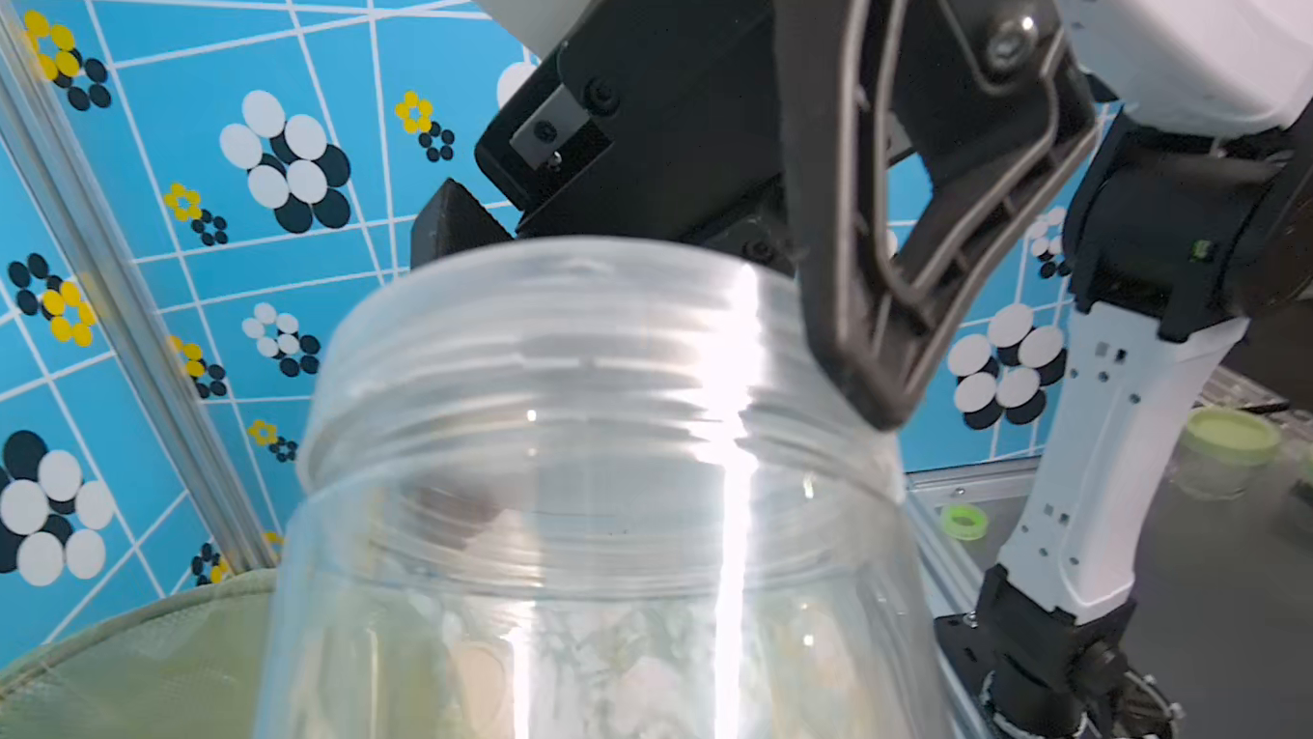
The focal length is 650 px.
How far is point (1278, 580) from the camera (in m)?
0.576
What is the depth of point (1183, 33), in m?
0.225
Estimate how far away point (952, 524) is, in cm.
71.4
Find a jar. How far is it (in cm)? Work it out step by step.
Position in the image: (1226, 440)
Endpoints: (1215, 498), (1237, 409)
Apparent size = √((1237 - 1215)² + (498 - 409)²) = 92 px
Real size ≈ 9.1 cm
Distance = focal length · real size / apparent size = 650 · 9.1 / 92 = 64.3 cm
